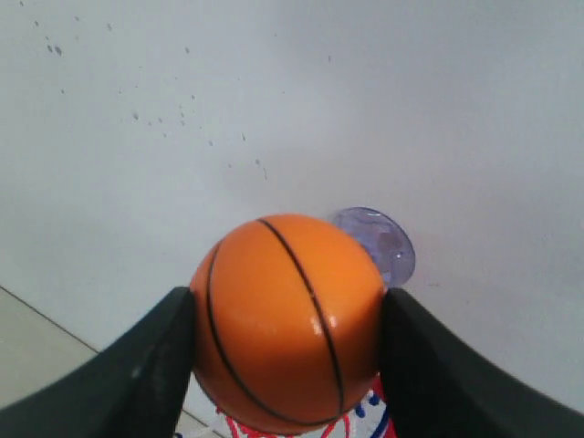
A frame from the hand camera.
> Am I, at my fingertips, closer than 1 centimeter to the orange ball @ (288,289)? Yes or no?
no
